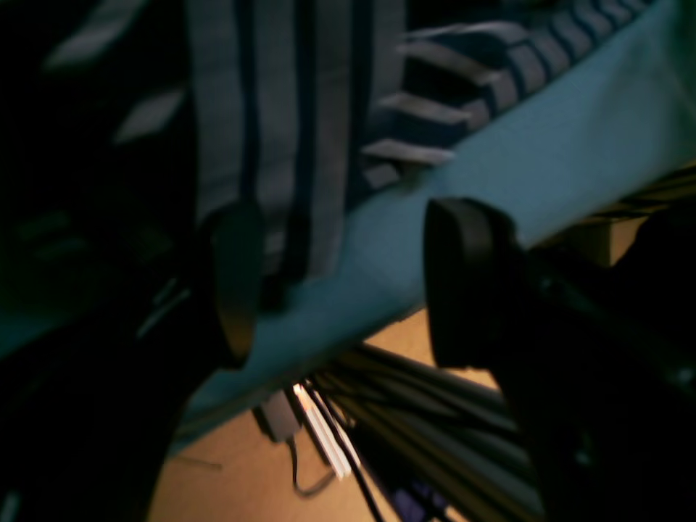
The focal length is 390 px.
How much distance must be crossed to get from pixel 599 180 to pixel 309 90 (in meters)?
0.23

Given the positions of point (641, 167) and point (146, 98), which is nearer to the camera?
point (146, 98)

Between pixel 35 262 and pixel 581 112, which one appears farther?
pixel 581 112

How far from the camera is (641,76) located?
299 mm

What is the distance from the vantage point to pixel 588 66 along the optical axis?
0.912 feet

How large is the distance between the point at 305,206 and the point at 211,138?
0.05 metres

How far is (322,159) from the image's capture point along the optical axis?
176 mm

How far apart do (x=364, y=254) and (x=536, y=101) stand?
16.2 centimetres

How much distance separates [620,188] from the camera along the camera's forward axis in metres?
0.29

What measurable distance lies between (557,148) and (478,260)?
0.762 feet

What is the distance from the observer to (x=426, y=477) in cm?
28.0

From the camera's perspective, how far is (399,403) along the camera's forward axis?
324mm

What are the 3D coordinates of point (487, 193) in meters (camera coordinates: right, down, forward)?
(0.088, -0.043, 0.247)

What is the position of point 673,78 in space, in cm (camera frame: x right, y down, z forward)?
(26.7, -14.9, 31.4)

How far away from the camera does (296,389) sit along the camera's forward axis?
96.2 centimetres

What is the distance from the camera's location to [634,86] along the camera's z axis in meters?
0.30

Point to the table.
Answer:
(538, 166)

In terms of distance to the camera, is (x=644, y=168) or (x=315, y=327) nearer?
(x=315, y=327)

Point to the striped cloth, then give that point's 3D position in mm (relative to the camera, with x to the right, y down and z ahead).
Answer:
(292, 130), at (-23, -55, 167)
